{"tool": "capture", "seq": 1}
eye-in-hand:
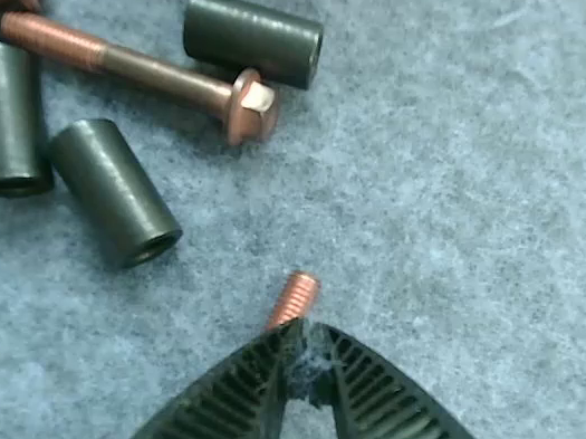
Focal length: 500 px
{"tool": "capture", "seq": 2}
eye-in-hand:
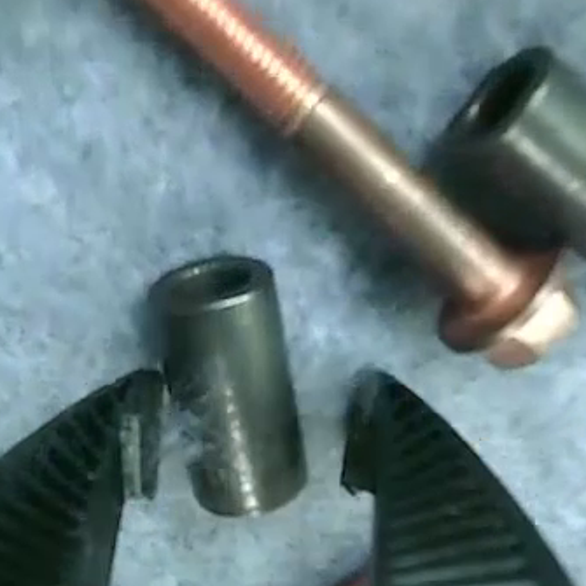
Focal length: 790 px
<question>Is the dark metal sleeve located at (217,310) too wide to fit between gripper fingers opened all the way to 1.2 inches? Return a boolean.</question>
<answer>False</answer>
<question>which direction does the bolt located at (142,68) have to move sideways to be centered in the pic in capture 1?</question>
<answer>Right</answer>
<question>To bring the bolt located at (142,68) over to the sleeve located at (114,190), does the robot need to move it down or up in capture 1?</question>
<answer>Down</answer>
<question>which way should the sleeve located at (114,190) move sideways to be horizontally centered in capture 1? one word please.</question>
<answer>Right</answer>
